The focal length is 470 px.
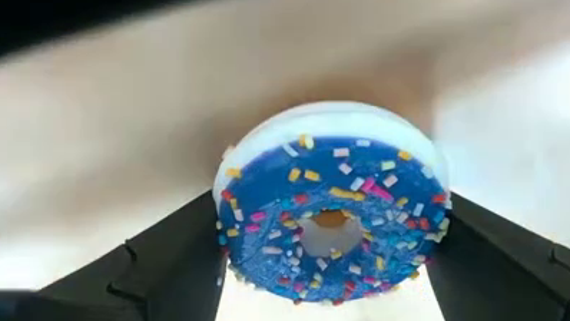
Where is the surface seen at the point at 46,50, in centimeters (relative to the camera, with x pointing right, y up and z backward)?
(-4.7, 2.2, -9.0)

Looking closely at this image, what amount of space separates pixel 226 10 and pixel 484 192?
7.4 centimetres

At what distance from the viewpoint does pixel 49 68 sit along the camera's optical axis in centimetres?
9.2

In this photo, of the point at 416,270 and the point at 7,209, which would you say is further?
the point at 7,209

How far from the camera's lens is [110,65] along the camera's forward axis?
92 mm

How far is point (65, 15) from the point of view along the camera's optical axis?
86 mm

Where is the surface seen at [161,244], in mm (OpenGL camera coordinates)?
(-20, -13, -76)

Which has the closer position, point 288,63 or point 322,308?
point 288,63

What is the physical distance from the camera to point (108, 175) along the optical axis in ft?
0.359

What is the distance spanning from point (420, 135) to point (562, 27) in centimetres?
3.4

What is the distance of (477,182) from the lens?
4.32 inches

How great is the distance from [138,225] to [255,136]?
49 millimetres

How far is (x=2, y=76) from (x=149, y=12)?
0.035 m

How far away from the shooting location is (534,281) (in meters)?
0.065

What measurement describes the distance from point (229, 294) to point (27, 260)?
0.056 meters

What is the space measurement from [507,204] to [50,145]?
0.356 feet

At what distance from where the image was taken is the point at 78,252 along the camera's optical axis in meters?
0.126

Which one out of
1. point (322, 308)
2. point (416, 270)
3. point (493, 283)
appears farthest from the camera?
point (322, 308)

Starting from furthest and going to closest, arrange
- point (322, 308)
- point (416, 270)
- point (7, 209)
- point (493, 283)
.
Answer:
point (322, 308) > point (7, 209) > point (416, 270) > point (493, 283)

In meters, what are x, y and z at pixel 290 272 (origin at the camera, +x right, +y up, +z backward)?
(0.001, -0.023, -0.097)

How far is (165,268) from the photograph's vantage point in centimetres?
6.8

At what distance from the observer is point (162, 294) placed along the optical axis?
0.215 feet

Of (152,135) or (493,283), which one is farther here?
(152,135)
